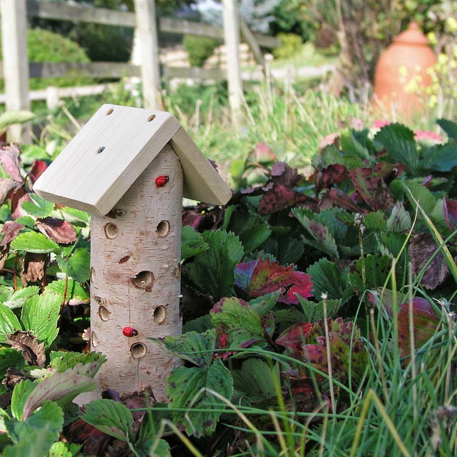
Operator: How far from the camera would you say the green leaf seen at (198, 396) is?
Robot: 74.9 cm.
Operator: Tell me how far it is between the wooden ladybird house seen at (134, 232) and the red-tinged leaf seen at (272, 280).
Robot: 18.3 cm.
Operator: From where the camera is, is the red-tinged leaf seen at (272, 280) the more distant one compared to the wooden ladybird house?
Robot: Yes.
Operator: Find the difference in distance from the camera, pixel (229, 251) versus the wooden roof seen at (125, 160).
Robot: 19.3 cm.
Operator: In terms of distance from the camera, does the wooden post seen at (138, 280) exceed pixel (201, 305)?
Robot: No.
Operator: In this image, is pixel (197, 163) over 100 cm away from the camera?
Robot: No.
Operator: What's the distance to pixel (112, 158) from the camera position?
Robot: 75.2 cm.
Operator: What's the 3D distance the wooden post seen at (138, 280) to the green leaf seen at (198, 396)?
Robot: 11.7 cm.
